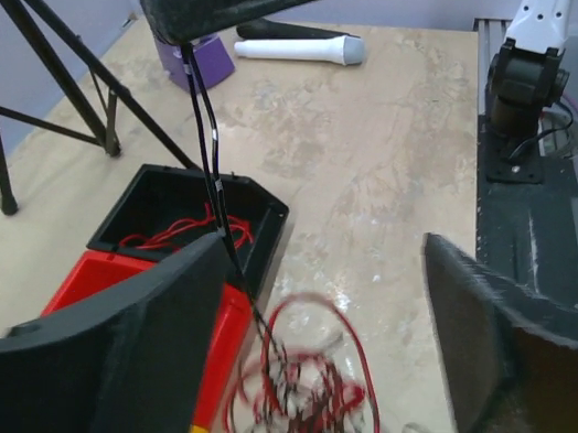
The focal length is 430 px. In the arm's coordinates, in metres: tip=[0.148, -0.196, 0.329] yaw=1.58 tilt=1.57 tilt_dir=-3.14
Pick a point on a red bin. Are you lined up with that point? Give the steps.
Red bin: at (87, 284)
Going straight down, the gripper lands at: (368, 431)
Gap right in the image: about -0.280 m
Gap up in the image: about 0.127 m
Image right, in the arm's axes = (cos(yaw), sin(yaw)) = (cos(1.58), sin(1.58)) = (-0.009, 1.000)
Image up, in the arm's axes = (-sin(yaw), cos(yaw)) = (-1.000, -0.009)
Move = gap right * image right + gap up * image up = -0.280 * (-0.009, 1.000) + 0.127 * (-1.000, -0.009) = (-0.124, -0.281) m
Target = tip + move = (0.148, -0.196) + (-0.124, -0.281) = (0.024, -0.477) m
Distance to move = sqrt((-0.124)^2 + (-0.281)^2) = 0.307 m
Lined up (within 0.02 m)? 0.307 >= 0.02, so no
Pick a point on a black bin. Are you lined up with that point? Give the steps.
Black bin: at (264, 224)
Going straight down, the gripper lands at: (368, 431)
Gap right in the image: about -0.108 m
Gap up in the image: about 0.202 m
Image right, in the arm's axes = (cos(yaw), sin(yaw)) = (cos(1.58), sin(1.58)) = (-0.009, 1.000)
Image up, in the arm's axes = (-sin(yaw), cos(yaw)) = (-1.000, -0.009)
Move = gap right * image right + gap up * image up = -0.108 * (-0.009, 1.000) + 0.202 * (-1.000, -0.009) = (-0.201, -0.110) m
Target = tip + move = (0.148, -0.196) + (-0.201, -0.110) = (-0.053, -0.306) m
Distance to move = sqrt((-0.201)^2 + (-0.110)^2) = 0.229 m
Lined up (within 0.02 m)? 0.229 >= 0.02, so no
